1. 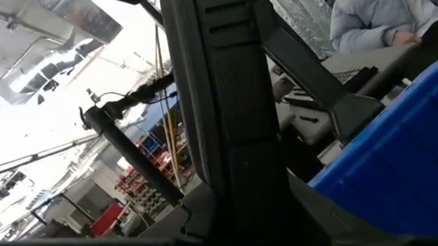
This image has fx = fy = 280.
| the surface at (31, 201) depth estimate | 383 cm |
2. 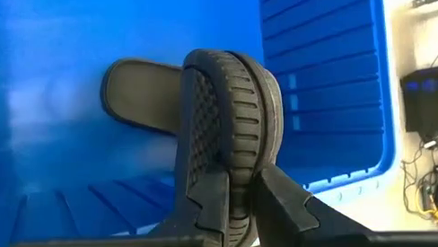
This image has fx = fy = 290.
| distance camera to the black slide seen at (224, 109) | 10 cm |
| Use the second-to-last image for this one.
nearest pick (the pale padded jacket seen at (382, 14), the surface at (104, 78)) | the pale padded jacket seen at (382, 14) |
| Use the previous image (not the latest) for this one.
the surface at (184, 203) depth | 7 cm |
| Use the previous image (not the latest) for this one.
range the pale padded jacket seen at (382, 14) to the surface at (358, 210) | 150 cm |
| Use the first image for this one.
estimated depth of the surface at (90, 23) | 330 cm |
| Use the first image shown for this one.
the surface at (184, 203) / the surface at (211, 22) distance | 5 cm |
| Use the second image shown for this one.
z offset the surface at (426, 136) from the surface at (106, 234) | 227 cm |
